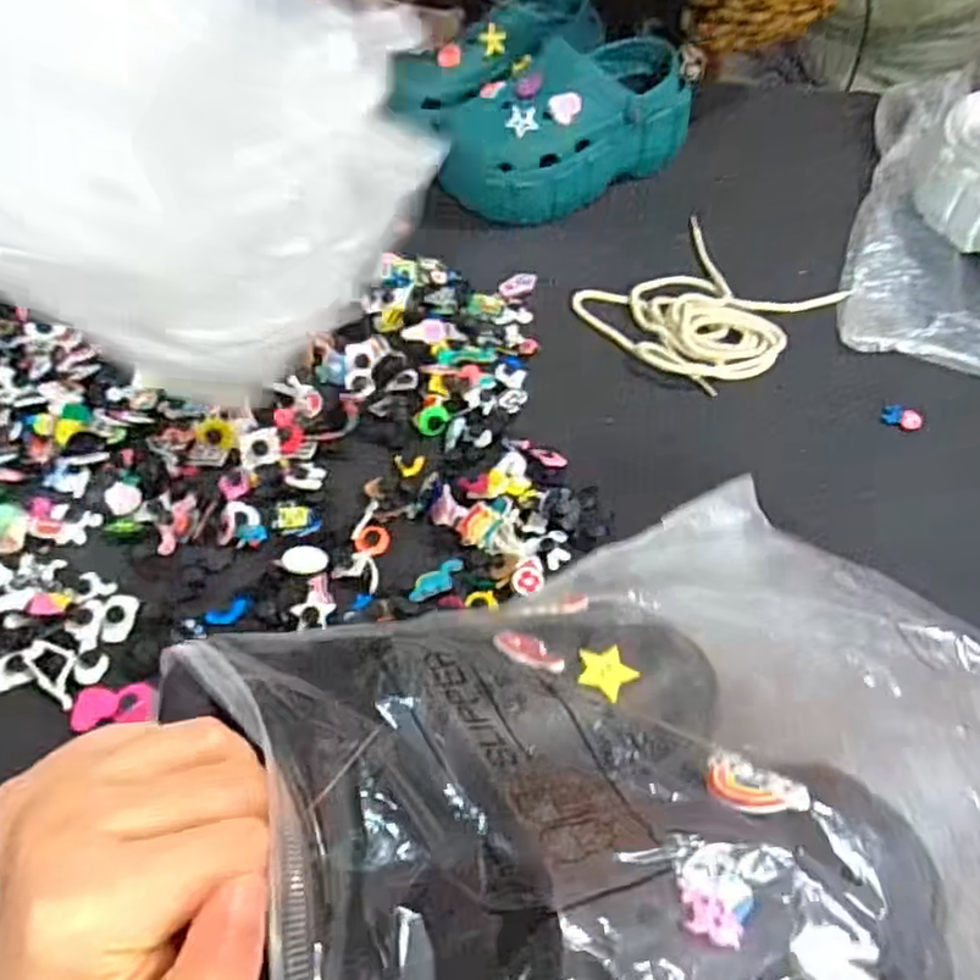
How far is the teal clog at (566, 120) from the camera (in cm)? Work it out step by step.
Endpoints: (438, 181), (680, 64)
Actual span ≈ 25.1 cm
Apparent span = sqrt((680 - 438)^2 + (181 - 64)^2) = 269 px
Focal length ≈ 770 px
Depth = focal length * actual span / apparent span = 770 * 25.1 / 269 = 71.8 cm
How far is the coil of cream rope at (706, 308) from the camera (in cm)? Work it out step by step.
Endpoints: (572, 310), (846, 294)
Actual span ≈ 23.5 cm
Apparent span = sqrt((846 - 572)^2 + (310 - 294)^2) = 274 px
Depth = focal length * actual span / apparent span = 770 * 23.5 / 274 = 66.0 cm
